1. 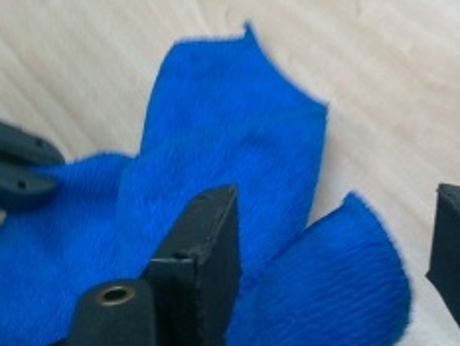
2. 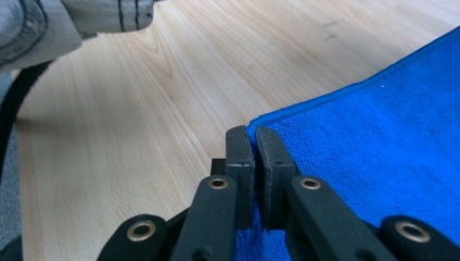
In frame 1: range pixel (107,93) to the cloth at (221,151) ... 0.08 m.
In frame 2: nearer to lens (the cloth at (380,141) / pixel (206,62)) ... The cloth at (380,141).
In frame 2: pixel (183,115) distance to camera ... 0.19 m.
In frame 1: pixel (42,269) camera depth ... 0.18 m.
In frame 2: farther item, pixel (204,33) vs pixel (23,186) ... Pixel (204,33).
